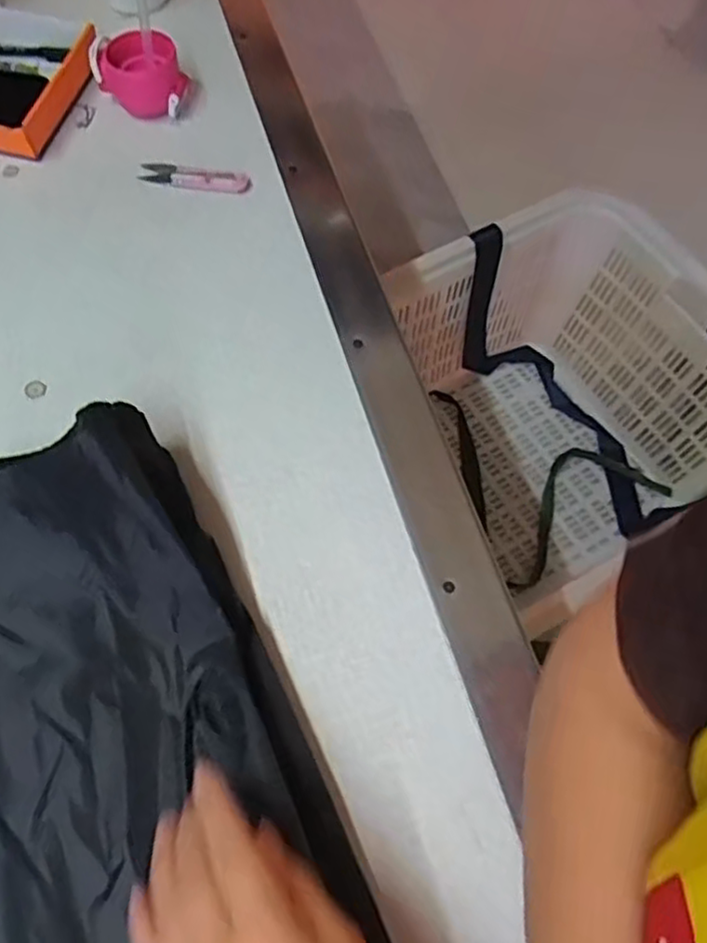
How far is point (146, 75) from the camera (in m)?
0.616
